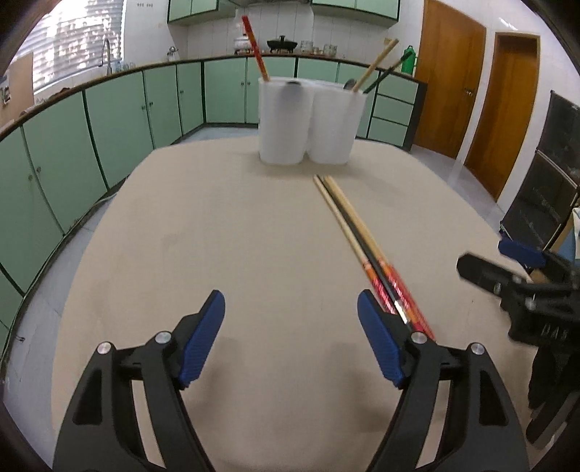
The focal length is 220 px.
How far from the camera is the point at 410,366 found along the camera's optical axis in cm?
6.2

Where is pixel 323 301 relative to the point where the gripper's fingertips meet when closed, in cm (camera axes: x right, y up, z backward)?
(2.4, -1.3, -3.2)

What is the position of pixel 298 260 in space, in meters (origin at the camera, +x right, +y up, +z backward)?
(0.006, -0.019, -0.190)

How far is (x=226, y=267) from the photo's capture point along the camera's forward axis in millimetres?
178

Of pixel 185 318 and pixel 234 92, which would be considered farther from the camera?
pixel 234 92

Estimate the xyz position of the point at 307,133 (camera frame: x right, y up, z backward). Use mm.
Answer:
(23, 151, -295)

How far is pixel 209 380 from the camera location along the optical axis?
0.368ft

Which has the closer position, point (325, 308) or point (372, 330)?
point (372, 330)

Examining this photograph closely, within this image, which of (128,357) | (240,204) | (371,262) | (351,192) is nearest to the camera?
(128,357)

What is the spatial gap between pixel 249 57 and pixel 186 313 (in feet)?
7.22

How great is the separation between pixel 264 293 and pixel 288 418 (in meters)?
0.09

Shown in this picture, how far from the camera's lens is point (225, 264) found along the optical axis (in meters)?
0.18

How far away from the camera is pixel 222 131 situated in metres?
1.93

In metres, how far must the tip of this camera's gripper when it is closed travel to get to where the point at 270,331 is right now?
0.03

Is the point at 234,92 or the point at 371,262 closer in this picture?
the point at 371,262

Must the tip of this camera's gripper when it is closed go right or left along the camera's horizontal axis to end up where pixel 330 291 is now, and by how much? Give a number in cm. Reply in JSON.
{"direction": "right", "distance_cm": 3.0}

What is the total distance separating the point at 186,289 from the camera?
0.16 m

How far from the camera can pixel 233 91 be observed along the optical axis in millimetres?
1767

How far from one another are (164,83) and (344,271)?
6.163 feet

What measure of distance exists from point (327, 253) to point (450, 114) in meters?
2.97

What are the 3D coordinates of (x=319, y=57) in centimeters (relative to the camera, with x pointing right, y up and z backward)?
(24.2, 155.3, -144.4)

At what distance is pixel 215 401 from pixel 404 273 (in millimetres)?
185

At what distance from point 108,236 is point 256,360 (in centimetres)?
21.3

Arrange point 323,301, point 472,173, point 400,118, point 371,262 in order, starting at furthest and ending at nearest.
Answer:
point 472,173 → point 400,118 → point 371,262 → point 323,301

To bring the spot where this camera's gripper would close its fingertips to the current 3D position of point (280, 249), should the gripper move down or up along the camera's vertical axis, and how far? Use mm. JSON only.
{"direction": "up", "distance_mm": 25}

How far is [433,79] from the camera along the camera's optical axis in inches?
66.04

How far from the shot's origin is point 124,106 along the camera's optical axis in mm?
918
